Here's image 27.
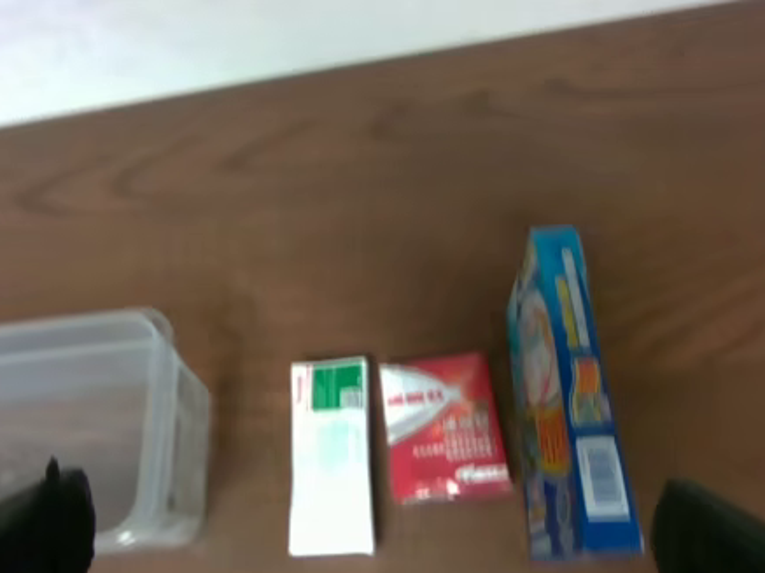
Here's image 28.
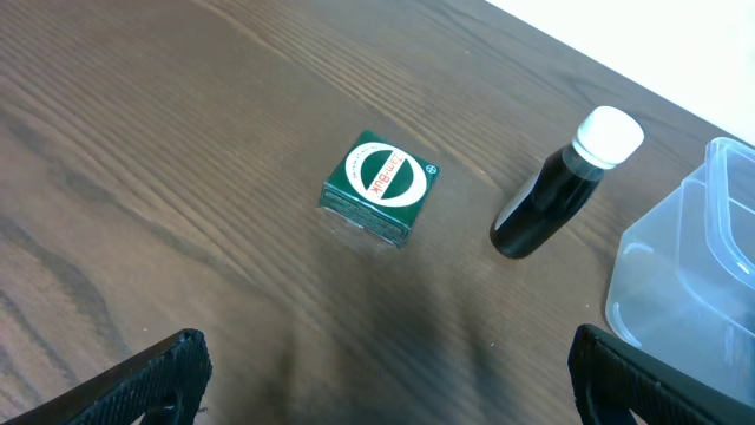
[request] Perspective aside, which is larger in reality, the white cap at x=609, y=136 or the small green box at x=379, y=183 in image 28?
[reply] the small green box
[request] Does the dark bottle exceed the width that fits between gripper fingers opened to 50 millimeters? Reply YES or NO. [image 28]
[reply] NO
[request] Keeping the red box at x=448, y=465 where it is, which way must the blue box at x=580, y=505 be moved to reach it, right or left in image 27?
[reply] left
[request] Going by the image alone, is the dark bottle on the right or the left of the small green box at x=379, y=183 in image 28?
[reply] right
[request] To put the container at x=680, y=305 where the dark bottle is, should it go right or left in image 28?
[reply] left
